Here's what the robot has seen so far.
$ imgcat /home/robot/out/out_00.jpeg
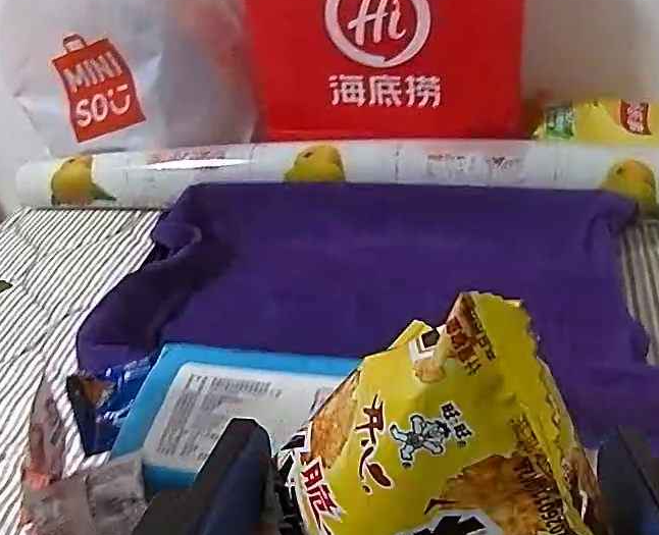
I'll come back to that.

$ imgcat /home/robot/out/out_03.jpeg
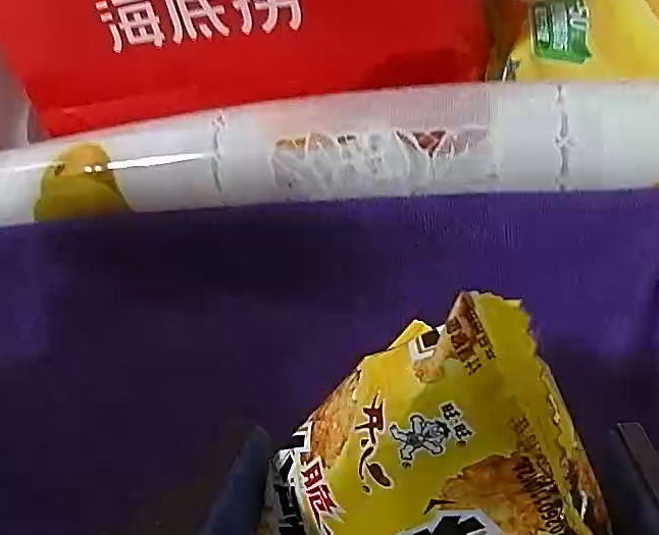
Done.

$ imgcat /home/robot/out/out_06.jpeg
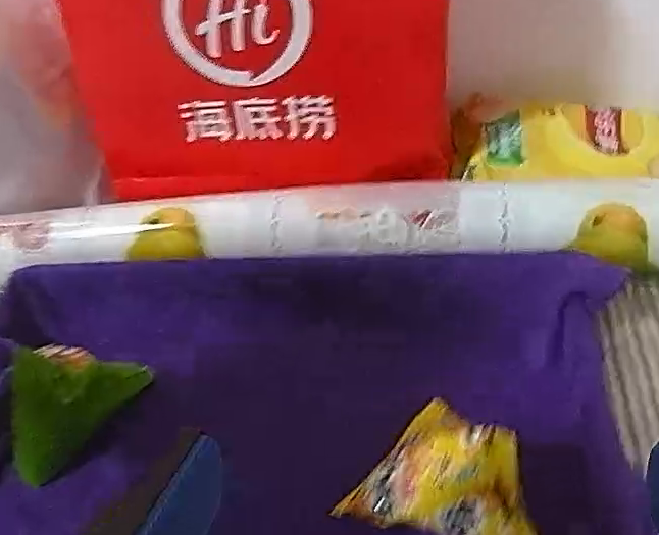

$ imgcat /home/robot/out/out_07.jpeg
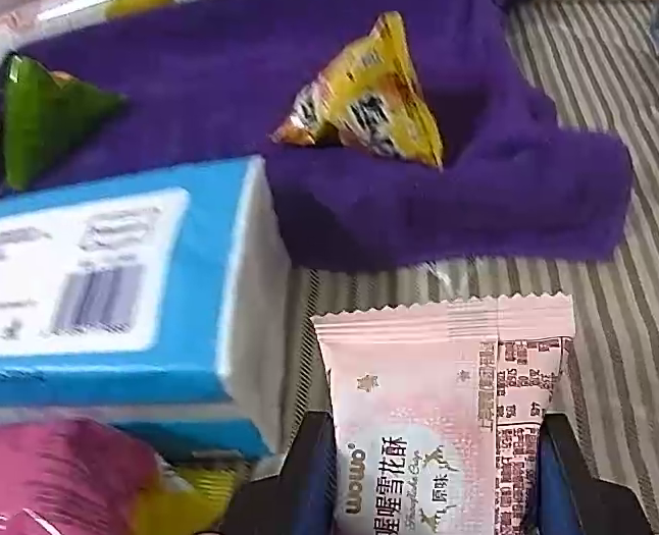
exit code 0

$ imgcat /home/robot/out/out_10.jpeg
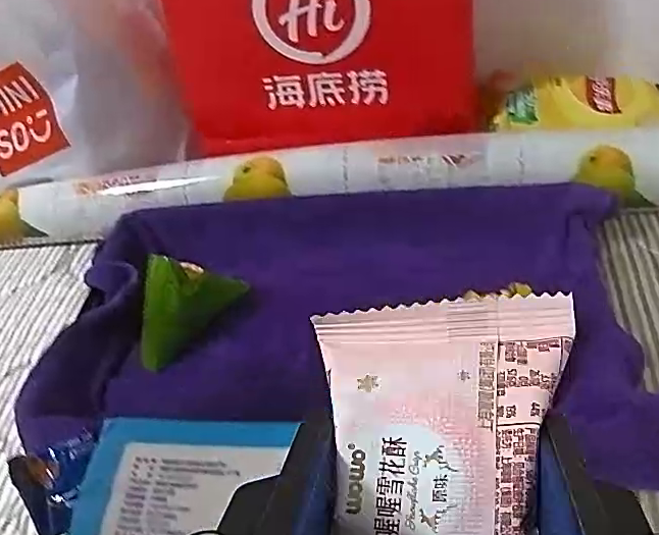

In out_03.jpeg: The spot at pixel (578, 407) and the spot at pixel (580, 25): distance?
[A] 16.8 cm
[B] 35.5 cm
[A] 16.8 cm
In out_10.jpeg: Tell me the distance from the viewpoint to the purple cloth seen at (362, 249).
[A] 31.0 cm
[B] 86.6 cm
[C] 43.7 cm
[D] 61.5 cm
[C] 43.7 cm
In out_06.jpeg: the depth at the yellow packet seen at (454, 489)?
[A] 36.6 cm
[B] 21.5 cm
[B] 21.5 cm
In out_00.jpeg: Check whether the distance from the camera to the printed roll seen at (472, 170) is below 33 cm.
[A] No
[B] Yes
[A] No
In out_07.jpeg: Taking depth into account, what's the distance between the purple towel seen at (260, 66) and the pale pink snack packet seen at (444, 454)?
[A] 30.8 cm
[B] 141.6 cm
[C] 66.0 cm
[A] 30.8 cm
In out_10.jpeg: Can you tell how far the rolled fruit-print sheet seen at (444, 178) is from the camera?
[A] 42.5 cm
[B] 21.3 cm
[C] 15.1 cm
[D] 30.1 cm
[A] 42.5 cm
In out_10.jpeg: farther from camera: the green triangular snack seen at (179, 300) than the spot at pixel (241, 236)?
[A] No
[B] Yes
[A] No
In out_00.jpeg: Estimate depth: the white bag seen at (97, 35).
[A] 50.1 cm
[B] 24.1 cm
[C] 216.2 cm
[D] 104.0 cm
[A] 50.1 cm
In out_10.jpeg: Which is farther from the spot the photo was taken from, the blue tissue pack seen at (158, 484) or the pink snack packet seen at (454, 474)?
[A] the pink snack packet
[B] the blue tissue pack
[B] the blue tissue pack
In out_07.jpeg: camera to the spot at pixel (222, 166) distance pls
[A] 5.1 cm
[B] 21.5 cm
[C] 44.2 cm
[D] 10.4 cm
[B] 21.5 cm
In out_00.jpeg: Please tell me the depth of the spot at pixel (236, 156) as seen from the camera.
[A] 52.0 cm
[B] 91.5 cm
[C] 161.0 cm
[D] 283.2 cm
[A] 52.0 cm
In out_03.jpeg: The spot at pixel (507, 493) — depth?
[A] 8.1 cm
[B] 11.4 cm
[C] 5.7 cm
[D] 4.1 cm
[A] 8.1 cm
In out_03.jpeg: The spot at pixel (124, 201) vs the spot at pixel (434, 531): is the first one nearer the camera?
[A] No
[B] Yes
[A] No
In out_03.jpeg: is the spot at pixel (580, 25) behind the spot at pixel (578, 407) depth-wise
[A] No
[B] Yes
[B] Yes
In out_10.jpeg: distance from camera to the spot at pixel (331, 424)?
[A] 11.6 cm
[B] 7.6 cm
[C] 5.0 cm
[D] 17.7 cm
[A] 11.6 cm
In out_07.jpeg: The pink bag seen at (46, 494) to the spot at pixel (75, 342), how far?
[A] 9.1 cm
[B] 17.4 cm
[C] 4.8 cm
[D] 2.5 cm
[C] 4.8 cm
